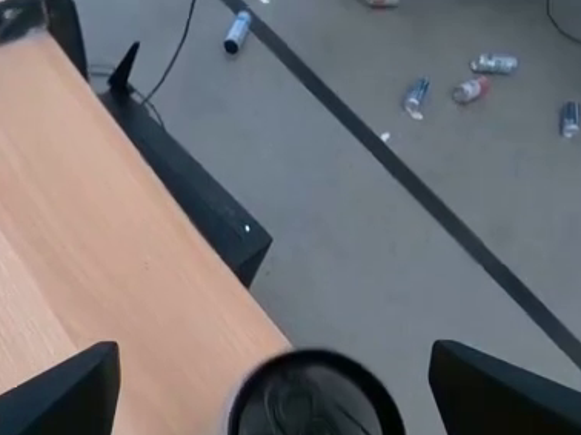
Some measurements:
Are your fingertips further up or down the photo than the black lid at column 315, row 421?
up
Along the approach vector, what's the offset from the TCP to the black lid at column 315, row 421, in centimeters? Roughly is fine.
3
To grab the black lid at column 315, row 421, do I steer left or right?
right
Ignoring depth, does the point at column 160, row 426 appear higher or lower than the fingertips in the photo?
lower
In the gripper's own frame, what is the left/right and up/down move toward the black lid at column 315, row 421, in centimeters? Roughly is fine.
1 right, 4 down
